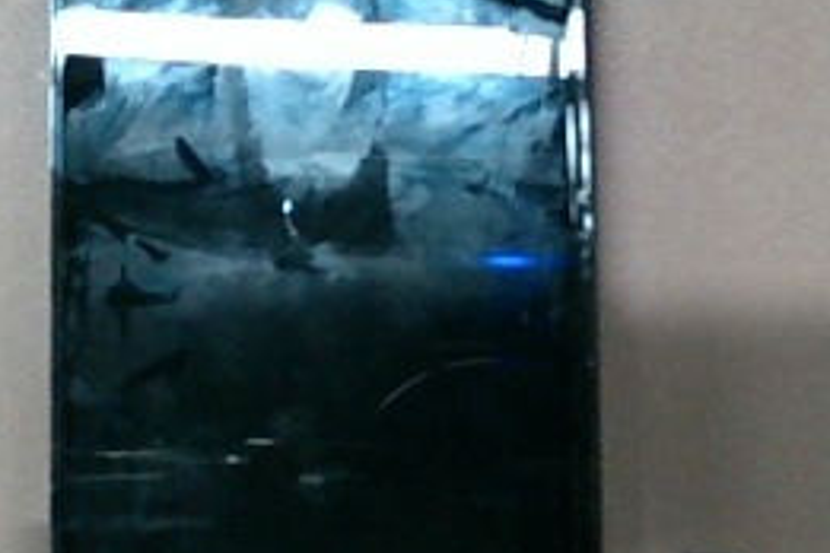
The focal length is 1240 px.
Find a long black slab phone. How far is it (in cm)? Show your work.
Position in the image: (325, 392)
Edges: (52, 378), (596, 378)
Size in the image = 596 - 52 = 544 px
Real size ~ 7.2 cm
Depth = focal length * real size / size in the image = 1240 * 7.2 / 544 = 16.4 cm
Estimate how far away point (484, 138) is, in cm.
16.0
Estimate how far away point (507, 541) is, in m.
0.157
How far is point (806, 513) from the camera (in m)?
0.165
